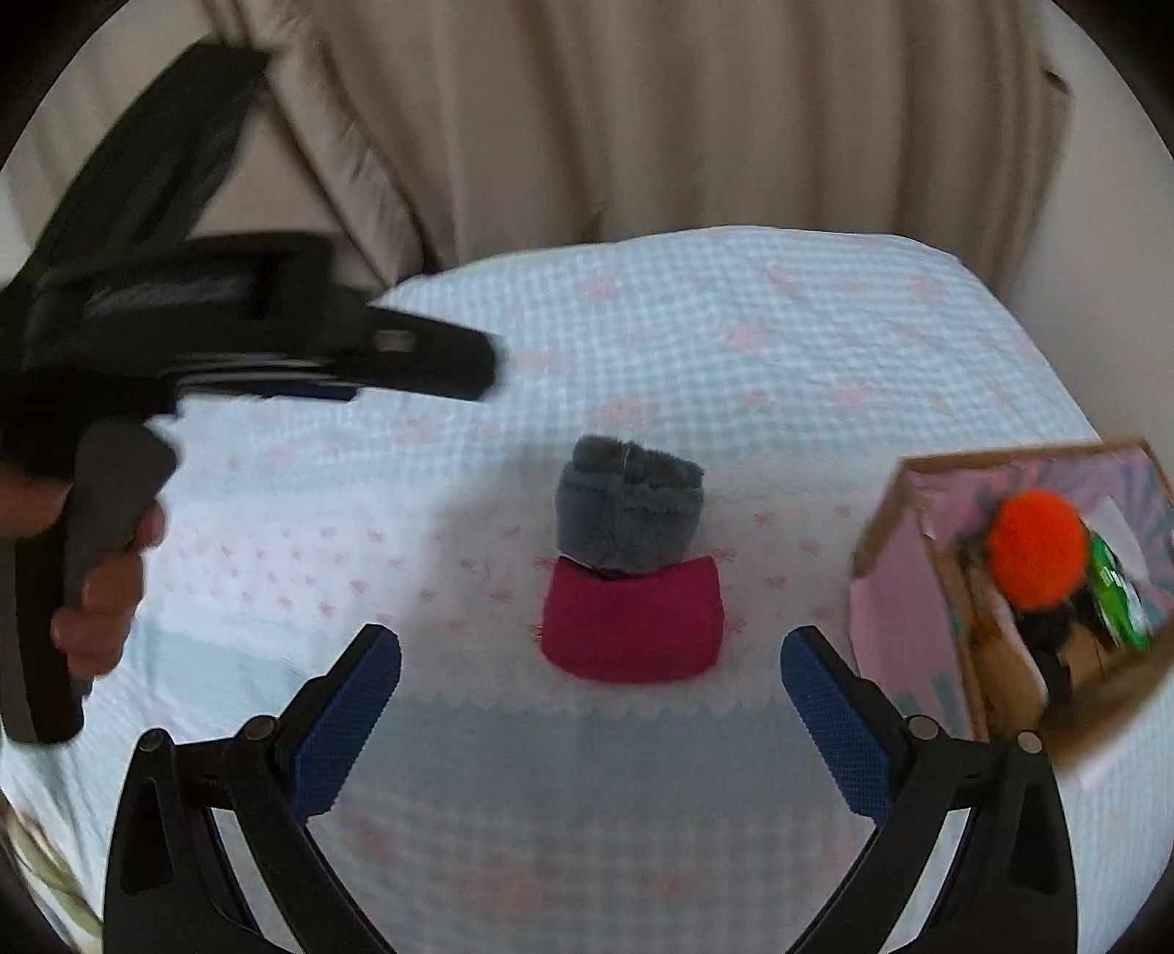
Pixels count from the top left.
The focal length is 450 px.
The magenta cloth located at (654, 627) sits 24 centimeters from the camera.
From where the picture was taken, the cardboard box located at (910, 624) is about 19 centimeters away.
